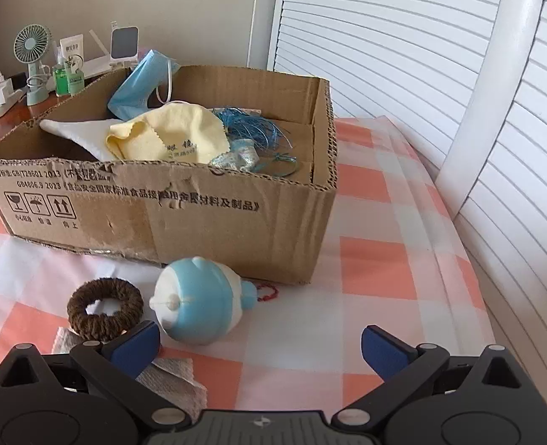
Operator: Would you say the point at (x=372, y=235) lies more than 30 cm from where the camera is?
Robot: No
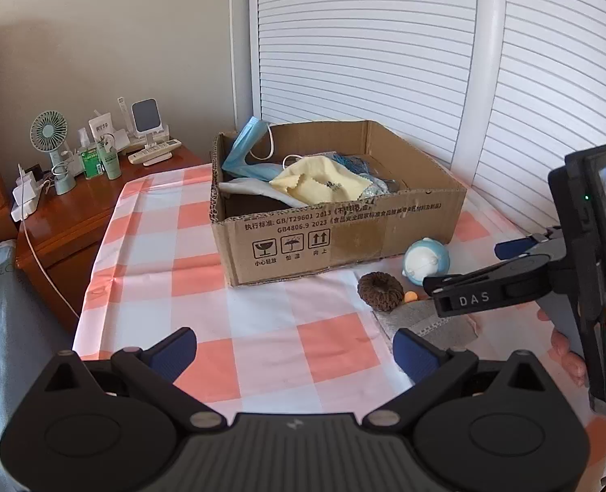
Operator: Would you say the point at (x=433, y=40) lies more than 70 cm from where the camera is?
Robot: No
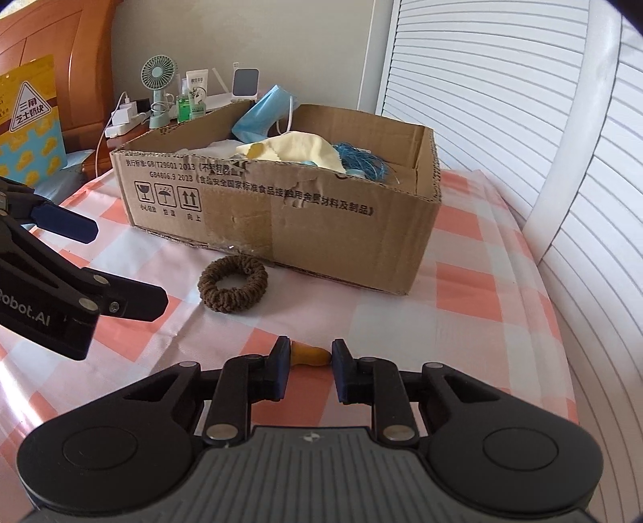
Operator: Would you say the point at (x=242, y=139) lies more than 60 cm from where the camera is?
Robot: No
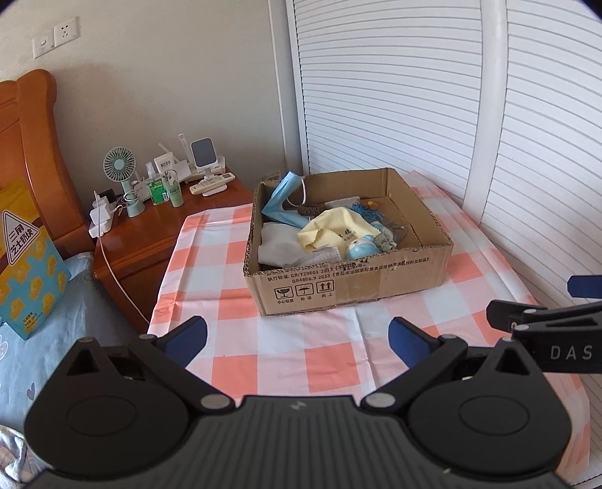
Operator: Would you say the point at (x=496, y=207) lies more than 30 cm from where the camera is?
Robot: Yes
